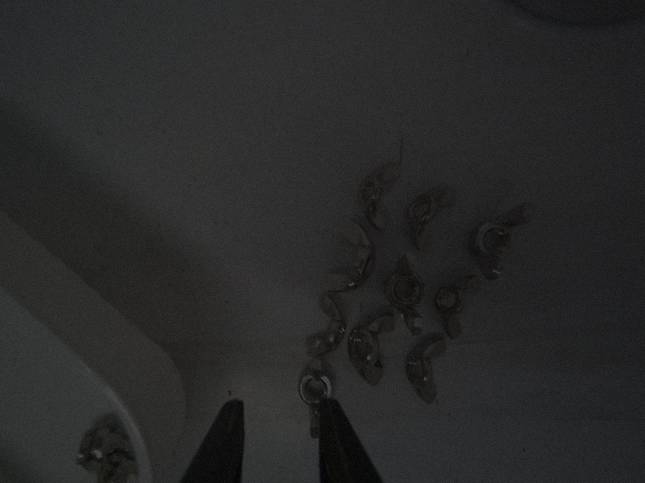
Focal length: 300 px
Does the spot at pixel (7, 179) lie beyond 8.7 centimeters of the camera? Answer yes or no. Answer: yes
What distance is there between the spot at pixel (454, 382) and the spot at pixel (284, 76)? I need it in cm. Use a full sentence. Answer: The spot at pixel (284, 76) lies at a distance from the spot at pixel (454, 382) of about 18.4 centimeters.
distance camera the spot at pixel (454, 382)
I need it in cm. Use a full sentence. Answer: Measured from the camera, the spot at pixel (454, 382) is 17.2 centimeters away.
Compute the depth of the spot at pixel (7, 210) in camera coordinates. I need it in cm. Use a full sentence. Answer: In camera coordinates, the spot at pixel (7, 210) has a depth of 15.7 centimeters.
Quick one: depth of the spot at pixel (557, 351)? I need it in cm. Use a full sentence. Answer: From where the picture was taken, the spot at pixel (557, 351) is about 17.4 centimeters away.
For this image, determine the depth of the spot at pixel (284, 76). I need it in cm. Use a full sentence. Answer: The spot at pixel (284, 76) appears at a camera distance of 16.8 centimeters.
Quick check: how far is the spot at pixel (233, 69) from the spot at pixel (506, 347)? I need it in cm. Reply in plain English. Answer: Straight-line distance, the spot at pixel (233, 69) to the spot at pixel (506, 347): 20.8 centimeters.
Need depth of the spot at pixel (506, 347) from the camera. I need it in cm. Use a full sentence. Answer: From the viewpoint of this photo, the spot at pixel (506, 347) is 17.3 centimeters away.
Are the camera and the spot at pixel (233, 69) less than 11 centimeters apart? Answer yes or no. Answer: no
